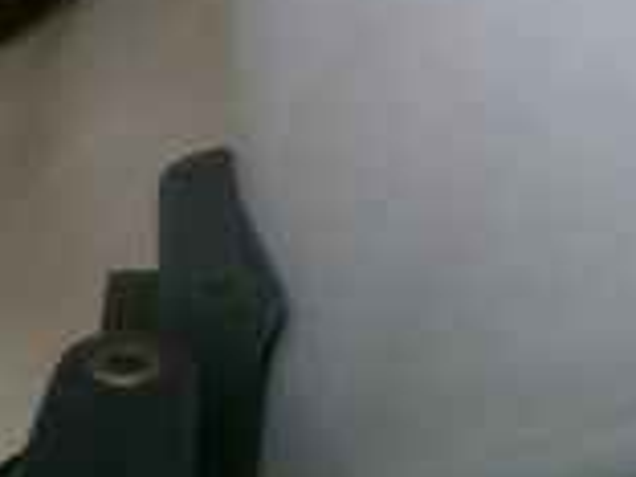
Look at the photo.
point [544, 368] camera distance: 0.067 meters
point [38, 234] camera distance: 0.182 meters
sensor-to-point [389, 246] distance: 0.079 meters
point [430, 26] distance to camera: 0.081 meters
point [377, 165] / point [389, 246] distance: 0.008 meters
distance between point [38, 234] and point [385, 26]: 0.119 meters
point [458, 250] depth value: 0.074 meters
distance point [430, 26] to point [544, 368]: 0.032 meters
